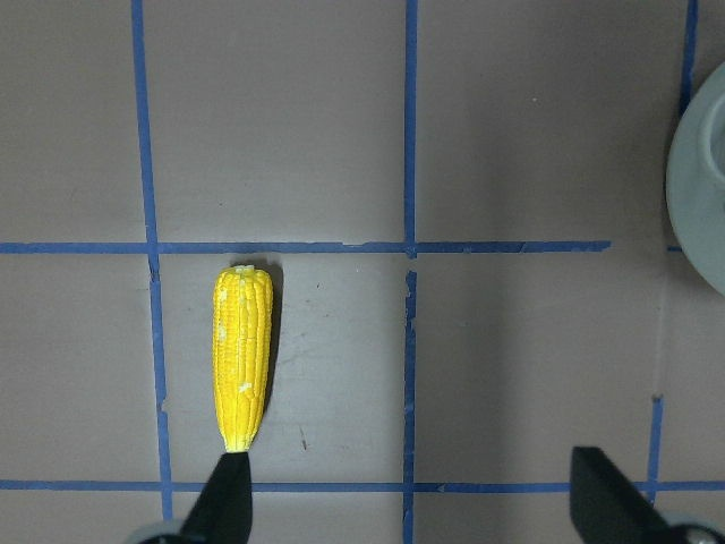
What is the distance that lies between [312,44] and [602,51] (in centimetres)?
25.2

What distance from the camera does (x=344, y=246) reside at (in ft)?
1.58

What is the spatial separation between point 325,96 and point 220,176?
11.8 centimetres

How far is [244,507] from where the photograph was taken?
0.456 ft

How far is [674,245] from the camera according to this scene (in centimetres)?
48.1

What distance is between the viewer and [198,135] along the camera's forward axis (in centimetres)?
46.8

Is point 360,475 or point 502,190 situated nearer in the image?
point 502,190

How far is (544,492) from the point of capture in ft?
1.70

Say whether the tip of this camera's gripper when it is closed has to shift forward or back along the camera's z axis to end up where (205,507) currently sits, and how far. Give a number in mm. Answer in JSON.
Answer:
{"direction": "back", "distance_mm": 44}

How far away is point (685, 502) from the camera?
1.706ft

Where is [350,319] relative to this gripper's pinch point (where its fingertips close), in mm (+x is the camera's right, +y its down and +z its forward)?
(-26, -15, 334)

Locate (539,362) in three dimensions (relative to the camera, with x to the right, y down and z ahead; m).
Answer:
(0.165, 0.083, 0.499)

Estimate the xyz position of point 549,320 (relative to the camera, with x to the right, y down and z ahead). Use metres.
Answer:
(0.173, 0.043, 0.492)

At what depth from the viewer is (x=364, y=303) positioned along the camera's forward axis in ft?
1.61

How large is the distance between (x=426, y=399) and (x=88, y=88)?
417 mm

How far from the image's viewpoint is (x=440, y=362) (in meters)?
0.50

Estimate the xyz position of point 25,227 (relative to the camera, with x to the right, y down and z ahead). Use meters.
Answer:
(-0.312, -0.043, 0.481)

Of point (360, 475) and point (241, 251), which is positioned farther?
point (360, 475)

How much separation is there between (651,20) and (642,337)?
11.10 inches

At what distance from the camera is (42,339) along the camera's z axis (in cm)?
49.7

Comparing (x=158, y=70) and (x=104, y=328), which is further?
(x=104, y=328)

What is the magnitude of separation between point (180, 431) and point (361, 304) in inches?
8.55

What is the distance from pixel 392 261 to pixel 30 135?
344 millimetres

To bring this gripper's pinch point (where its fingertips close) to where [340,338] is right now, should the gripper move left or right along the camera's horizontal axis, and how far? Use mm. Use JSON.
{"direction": "left", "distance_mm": 36}

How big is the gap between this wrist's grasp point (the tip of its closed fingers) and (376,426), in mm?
360
